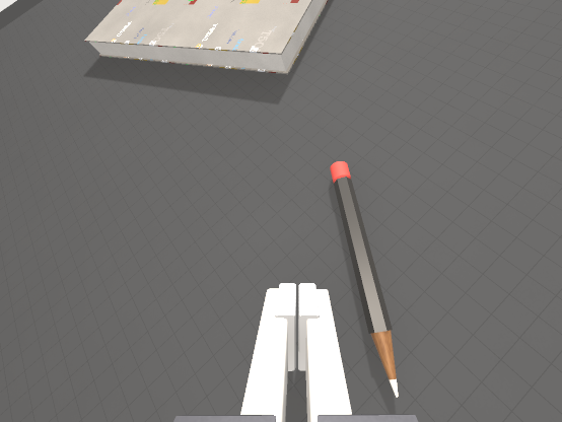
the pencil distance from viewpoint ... 11.1 centimeters
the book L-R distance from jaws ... Left: 6.0 centimeters
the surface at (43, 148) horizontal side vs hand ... Left
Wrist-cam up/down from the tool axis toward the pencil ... Up
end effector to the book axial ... 14.4 centimeters
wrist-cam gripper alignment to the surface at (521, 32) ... Right: 12.8 centimeters / up: 12.4 centimeters
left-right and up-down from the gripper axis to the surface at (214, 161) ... Left: 5.2 centimeters / up: 5.1 centimeters
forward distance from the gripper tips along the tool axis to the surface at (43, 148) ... 13.1 centimeters
